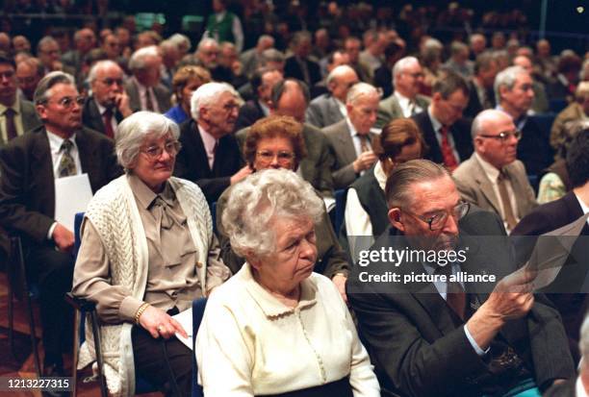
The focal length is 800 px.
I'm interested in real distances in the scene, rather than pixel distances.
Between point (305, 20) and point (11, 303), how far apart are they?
10.1 metres

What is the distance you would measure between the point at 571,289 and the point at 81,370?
1.77 meters

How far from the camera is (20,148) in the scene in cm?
375

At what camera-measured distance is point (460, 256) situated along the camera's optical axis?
7.59 feet

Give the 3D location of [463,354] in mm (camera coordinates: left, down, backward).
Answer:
(-436, 403, -2076)

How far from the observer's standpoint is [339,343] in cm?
219

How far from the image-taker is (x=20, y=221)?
358cm

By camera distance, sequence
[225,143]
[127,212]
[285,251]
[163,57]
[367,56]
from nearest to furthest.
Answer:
[285,251]
[127,212]
[225,143]
[163,57]
[367,56]

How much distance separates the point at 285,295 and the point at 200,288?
0.83 meters

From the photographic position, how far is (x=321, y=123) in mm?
6043

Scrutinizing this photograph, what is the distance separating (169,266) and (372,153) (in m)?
1.65

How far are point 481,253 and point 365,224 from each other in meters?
1.03

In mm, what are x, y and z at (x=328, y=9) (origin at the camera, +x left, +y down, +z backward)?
(-598, -3316, -14062)

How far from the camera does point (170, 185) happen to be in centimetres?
307

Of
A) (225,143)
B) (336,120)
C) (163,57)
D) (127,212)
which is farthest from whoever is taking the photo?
(163,57)

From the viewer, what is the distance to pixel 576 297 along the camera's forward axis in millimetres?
2461

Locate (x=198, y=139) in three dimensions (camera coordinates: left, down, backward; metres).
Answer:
(0.52, -0.32, -4.35)

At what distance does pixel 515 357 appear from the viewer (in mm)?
2299

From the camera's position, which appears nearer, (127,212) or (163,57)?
(127,212)

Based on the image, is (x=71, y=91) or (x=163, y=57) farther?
(x=163, y=57)

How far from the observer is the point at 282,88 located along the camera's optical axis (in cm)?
480

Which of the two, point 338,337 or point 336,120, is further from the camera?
point 336,120

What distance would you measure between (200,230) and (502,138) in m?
1.71
